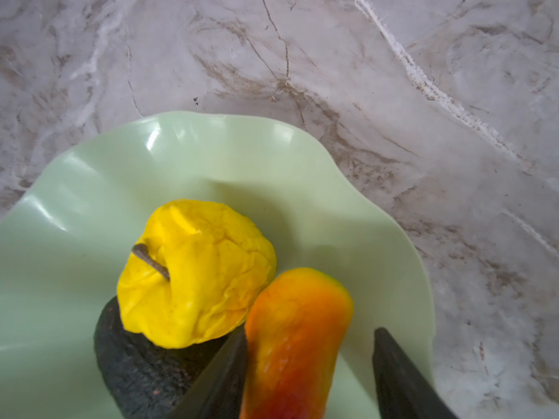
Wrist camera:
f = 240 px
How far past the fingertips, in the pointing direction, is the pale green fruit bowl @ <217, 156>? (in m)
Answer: 0.060
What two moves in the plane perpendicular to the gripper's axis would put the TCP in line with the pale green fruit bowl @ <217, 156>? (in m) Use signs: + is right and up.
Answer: -0.048, 0.054
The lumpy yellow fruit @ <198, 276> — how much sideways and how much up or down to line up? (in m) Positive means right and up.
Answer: -0.046, 0.020
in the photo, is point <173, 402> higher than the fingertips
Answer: no
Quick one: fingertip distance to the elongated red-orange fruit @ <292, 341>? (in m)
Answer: 0.013
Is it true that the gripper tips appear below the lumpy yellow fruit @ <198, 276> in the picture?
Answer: yes
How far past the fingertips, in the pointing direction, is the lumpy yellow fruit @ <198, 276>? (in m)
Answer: 0.013
